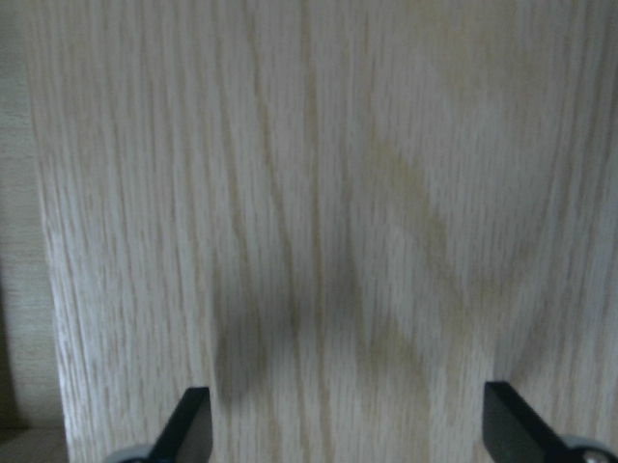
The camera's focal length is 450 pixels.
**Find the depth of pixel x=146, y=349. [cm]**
16.2cm

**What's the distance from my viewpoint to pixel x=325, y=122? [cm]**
14.9cm

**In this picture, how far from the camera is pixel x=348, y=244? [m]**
0.157m

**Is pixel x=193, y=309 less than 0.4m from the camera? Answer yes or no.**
yes

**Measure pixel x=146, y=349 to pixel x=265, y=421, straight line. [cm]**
5.1cm

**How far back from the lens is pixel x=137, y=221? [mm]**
155mm

